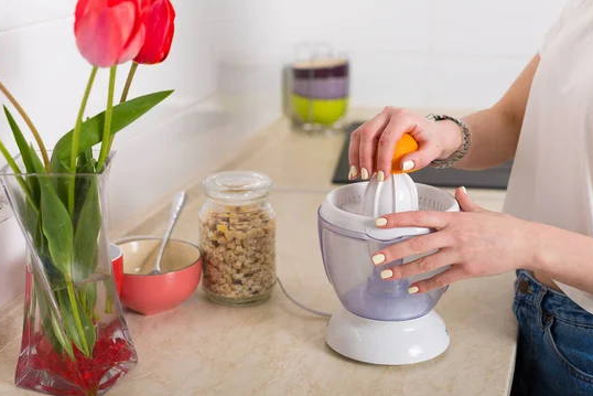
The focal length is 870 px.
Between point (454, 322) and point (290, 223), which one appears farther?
point (290, 223)

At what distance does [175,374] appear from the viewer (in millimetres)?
1036

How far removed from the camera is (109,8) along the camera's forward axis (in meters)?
0.82

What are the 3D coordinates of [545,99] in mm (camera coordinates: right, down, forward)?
(357, -141, 1248)

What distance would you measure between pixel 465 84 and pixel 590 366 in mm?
1294

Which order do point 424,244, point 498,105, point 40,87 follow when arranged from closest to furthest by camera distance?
point 424,244
point 40,87
point 498,105

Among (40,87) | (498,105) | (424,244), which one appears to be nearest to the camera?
(424,244)

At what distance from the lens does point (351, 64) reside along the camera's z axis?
7.67 ft

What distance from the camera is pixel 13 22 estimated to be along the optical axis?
1094 millimetres

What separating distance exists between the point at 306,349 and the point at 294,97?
1214mm

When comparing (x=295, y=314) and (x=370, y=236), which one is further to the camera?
(x=295, y=314)

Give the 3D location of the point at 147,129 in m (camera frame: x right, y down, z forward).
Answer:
(-0.26, -0.12, 1.50)

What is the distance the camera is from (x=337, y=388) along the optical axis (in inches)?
39.6

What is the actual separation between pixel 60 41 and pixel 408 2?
1254 millimetres

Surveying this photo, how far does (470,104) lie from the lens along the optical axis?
2324 mm

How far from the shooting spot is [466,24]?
225 centimetres

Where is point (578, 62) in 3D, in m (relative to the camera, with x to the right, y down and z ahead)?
(0.39, -0.19, 1.20)

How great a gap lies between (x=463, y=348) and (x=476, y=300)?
0.16m

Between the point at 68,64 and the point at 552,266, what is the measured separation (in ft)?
2.34

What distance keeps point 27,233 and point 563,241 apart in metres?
0.61

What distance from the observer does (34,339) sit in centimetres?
98

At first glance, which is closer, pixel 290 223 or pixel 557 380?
pixel 557 380

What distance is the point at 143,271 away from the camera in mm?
1241
